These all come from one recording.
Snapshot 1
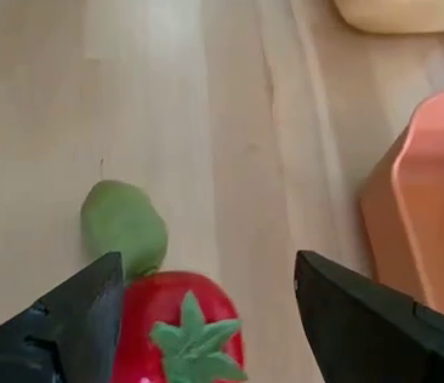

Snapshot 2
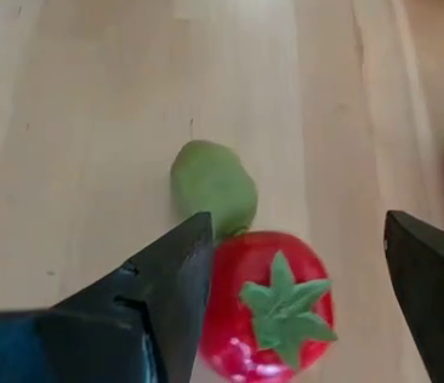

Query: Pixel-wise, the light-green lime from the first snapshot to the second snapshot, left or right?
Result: Right.
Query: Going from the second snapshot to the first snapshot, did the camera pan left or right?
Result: Right.
